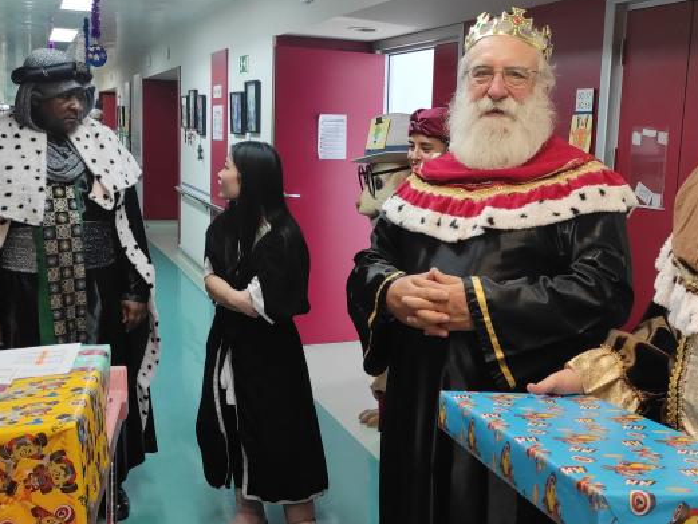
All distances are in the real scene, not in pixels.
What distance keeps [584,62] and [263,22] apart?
125 inches

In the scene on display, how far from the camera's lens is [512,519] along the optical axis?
1.53 meters

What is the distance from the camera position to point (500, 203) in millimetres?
1705

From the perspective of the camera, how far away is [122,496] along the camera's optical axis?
9.59 ft

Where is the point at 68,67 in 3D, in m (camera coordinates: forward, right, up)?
(2.52, -0.89, 0.62)

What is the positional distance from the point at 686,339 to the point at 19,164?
2079 mm

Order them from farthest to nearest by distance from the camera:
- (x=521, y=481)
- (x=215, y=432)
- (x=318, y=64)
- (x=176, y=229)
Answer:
(x=176, y=229), (x=318, y=64), (x=215, y=432), (x=521, y=481)

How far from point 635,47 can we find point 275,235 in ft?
5.86

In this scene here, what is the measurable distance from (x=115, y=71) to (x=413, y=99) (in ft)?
36.6

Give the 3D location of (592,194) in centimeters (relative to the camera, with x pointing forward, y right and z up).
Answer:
(165, 53, 15)

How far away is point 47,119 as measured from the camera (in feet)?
8.41

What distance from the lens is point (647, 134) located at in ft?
10.4

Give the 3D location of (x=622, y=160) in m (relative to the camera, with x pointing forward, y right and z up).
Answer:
(3.31, 1.20, 0.45)

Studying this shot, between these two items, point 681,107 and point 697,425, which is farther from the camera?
point 681,107

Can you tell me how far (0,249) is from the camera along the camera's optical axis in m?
2.50

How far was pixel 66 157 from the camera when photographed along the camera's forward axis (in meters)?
2.58

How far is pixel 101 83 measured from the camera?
17452mm

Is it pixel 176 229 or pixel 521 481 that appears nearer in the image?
pixel 521 481

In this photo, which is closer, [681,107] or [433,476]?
[433,476]

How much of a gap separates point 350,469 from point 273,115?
2.79m

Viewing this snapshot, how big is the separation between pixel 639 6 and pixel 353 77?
8.29 ft

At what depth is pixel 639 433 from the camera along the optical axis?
3.51 feet

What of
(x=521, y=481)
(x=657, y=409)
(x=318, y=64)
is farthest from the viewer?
(x=318, y=64)
